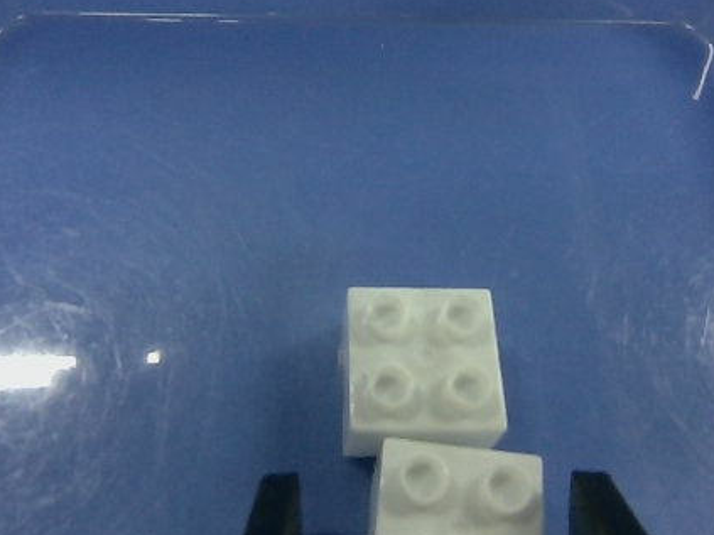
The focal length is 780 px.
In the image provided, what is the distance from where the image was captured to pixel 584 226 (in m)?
0.208

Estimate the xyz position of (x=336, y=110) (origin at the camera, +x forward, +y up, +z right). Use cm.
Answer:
(22.1, 4.5, -0.6)

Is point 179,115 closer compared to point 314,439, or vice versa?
point 314,439

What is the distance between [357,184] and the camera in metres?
0.209

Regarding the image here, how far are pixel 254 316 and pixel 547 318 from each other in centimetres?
7.3

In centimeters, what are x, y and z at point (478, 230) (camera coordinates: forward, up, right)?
(20.5, 1.0, 3.2)

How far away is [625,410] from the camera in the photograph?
0.604 feet

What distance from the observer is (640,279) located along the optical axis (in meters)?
0.202

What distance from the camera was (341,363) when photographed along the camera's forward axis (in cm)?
18.1

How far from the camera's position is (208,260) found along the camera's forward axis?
19.5cm

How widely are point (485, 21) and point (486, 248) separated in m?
0.084

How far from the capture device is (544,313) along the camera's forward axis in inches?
7.68

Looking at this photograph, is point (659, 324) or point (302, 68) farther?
point (302, 68)

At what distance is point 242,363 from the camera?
0.183 metres

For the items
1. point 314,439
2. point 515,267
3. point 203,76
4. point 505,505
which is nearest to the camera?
point 505,505

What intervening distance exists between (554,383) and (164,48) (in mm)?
144

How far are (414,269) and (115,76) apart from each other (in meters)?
0.101

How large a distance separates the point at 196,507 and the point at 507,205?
10.9 centimetres

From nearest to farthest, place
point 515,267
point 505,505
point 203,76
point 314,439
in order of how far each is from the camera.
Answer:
1. point 505,505
2. point 314,439
3. point 515,267
4. point 203,76

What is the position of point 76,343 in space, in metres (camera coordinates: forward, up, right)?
(0.182, -0.017, -0.064)

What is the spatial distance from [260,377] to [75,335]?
44 mm

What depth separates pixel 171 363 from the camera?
0.181m

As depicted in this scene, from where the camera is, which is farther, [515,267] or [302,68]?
[302,68]
